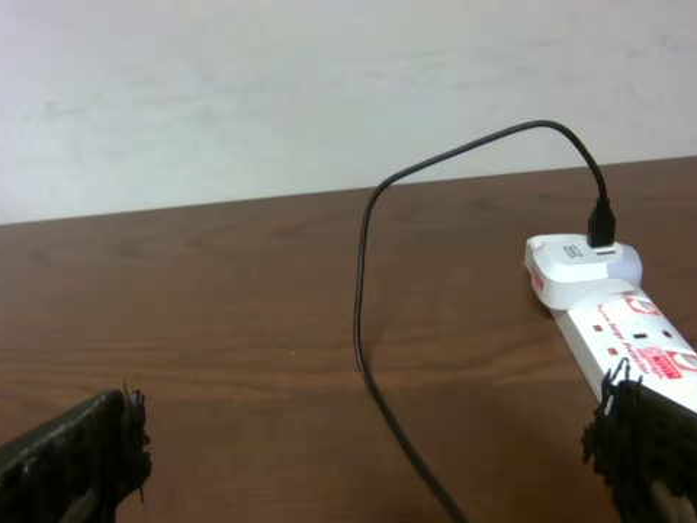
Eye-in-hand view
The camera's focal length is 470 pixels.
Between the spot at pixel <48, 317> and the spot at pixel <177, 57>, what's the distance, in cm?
About 31.8 cm.

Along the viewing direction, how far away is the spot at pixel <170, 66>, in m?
About 0.554 m.

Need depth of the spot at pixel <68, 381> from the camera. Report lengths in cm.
About 38.0 cm.

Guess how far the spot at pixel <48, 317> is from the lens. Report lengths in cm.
About 46.5 cm.

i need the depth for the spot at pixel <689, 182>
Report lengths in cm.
About 52.1 cm.

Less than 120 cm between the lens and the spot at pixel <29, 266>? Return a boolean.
True

